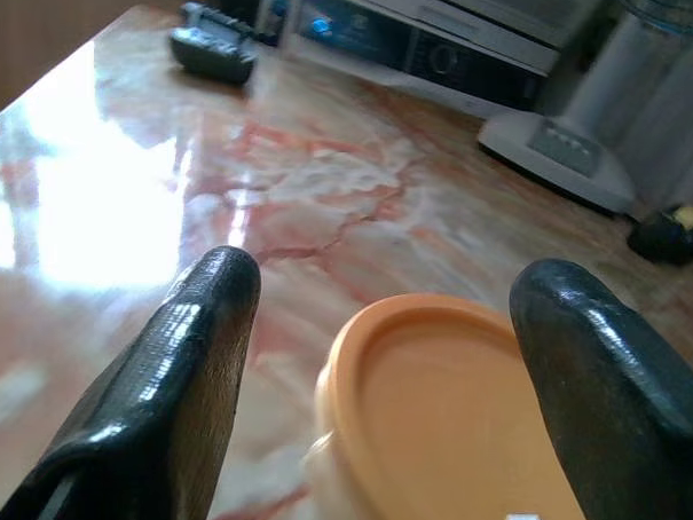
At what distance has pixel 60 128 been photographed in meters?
0.324

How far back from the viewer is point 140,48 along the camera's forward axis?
1.708 ft

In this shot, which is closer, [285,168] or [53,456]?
[53,456]

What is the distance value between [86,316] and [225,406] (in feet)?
0.510

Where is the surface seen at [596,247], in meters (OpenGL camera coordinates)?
(0.286, 0.014, -0.525)

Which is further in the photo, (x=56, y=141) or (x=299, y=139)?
(x=299, y=139)

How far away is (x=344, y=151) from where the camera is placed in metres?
0.478

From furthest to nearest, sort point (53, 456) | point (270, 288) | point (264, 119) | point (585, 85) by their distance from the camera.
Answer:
point (585, 85) → point (264, 119) → point (270, 288) → point (53, 456)

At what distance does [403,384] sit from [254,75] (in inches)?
19.99

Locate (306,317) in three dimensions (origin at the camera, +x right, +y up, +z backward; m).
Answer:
(-0.022, -0.032, -0.260)

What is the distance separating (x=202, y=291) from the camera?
8.1cm

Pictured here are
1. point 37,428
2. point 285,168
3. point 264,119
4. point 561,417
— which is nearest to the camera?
point 561,417

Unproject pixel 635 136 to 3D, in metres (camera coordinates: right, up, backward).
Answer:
(0.515, 0.220, -0.815)

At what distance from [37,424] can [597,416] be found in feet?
0.585

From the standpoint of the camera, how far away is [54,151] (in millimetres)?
299

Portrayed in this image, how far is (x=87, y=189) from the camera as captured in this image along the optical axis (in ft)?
0.919

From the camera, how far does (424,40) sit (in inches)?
33.27

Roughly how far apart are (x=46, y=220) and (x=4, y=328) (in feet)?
0.254

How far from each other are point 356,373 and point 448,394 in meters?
0.042

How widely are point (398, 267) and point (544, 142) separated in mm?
428

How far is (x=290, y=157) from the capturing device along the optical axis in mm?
419

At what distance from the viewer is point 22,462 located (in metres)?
0.153

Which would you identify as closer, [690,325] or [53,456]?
[53,456]
